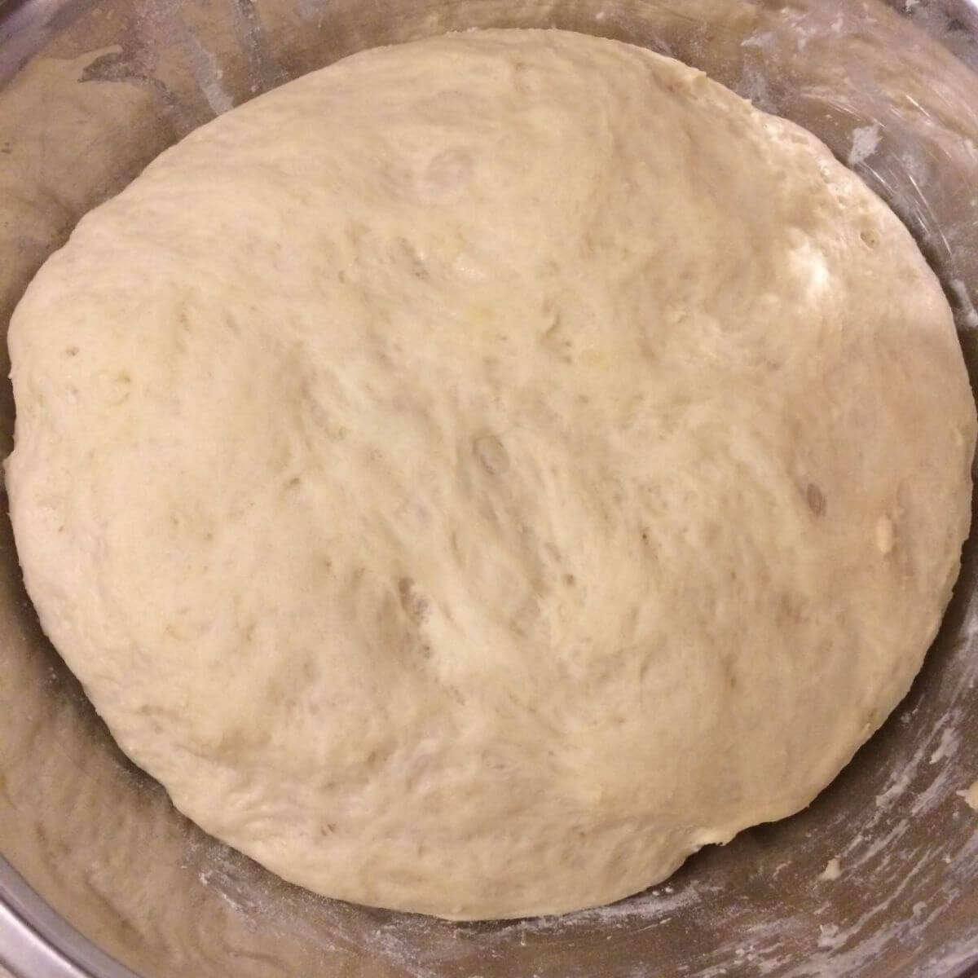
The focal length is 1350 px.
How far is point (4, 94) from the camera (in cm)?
37.1
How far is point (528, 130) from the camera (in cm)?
35.2
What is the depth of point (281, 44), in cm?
40.7
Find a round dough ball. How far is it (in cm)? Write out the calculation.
Pixel: (494, 469)
Endpoints: (15, 497), (973, 442)
Span in the image = sqrt((973 - 15)**2 + (497 - 442)**2) = 960 px
Real span ~ 24.5 cm
Depth = focal length * real span / span in the image = 1350 * 24.5 / 960 = 34.5 cm
